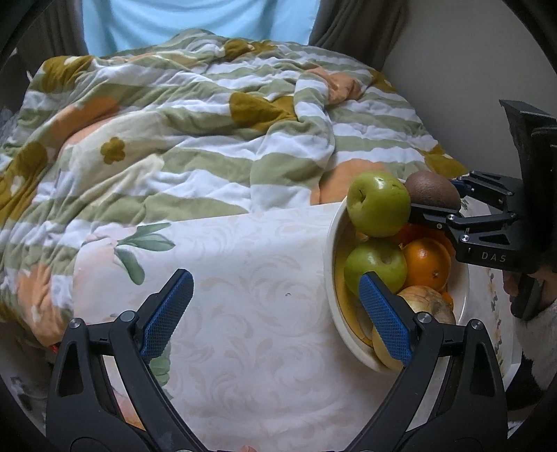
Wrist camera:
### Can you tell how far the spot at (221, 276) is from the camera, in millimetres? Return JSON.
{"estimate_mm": 167}

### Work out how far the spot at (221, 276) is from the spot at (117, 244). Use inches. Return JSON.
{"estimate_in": 4.2}

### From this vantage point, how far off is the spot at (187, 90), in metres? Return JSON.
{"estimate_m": 0.487}

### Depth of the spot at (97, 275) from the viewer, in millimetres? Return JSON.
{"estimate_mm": 140}

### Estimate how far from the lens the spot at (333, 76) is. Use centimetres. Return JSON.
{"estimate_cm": 66.7}

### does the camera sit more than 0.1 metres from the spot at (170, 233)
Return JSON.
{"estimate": true}

